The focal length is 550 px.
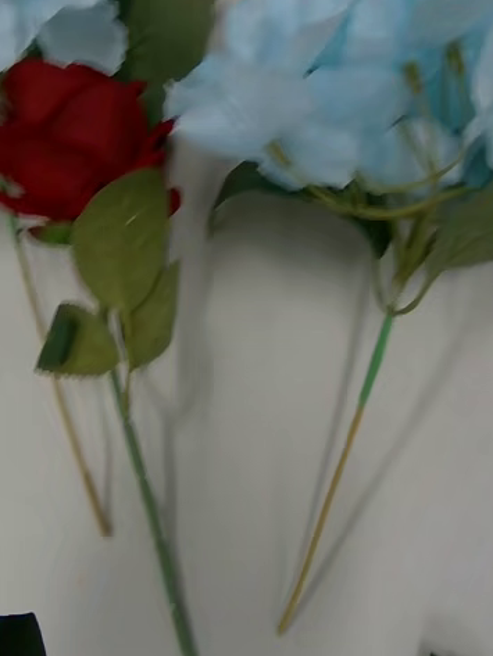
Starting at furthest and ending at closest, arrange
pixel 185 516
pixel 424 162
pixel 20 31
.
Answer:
pixel 185 516
pixel 20 31
pixel 424 162

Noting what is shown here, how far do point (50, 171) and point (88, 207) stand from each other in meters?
0.022

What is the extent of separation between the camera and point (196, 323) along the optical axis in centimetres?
27.1

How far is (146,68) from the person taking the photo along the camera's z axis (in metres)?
0.262

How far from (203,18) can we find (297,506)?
0.228m

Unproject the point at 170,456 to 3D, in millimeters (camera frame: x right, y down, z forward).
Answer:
(-39, 66, 276)

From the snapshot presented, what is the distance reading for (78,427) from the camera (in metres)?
0.294

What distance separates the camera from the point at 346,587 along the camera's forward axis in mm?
245

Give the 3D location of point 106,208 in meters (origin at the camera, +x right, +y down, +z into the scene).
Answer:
(-0.054, -0.046, 0.217)

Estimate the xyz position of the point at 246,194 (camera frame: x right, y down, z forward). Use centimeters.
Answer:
(0.0, -6.3, 26.2)

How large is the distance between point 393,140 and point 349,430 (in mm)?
127

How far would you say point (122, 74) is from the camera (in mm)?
265

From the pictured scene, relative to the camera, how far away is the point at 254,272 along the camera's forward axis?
261 millimetres

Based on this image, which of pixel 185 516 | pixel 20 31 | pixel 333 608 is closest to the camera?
pixel 20 31

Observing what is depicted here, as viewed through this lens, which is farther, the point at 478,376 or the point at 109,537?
the point at 109,537

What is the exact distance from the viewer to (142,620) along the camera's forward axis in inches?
11.07

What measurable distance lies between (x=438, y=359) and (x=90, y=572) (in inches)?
8.41

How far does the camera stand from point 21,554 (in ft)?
1.008

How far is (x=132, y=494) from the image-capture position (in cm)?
28.3

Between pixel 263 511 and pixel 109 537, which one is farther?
pixel 109 537

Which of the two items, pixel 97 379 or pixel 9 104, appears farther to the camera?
pixel 97 379

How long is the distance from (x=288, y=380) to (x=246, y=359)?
0.023 meters

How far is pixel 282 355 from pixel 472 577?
13.0 centimetres
